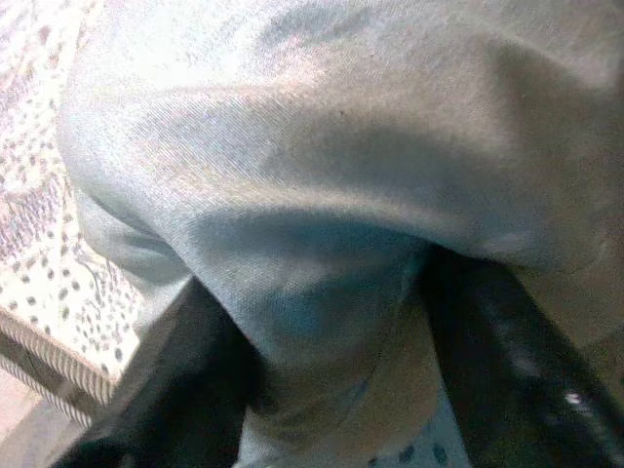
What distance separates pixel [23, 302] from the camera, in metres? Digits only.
0.293
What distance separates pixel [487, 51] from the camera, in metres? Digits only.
0.062
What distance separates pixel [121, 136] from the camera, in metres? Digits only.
0.067
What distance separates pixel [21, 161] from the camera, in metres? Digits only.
0.402
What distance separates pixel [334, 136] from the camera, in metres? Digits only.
0.057
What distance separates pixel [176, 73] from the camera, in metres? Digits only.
0.070
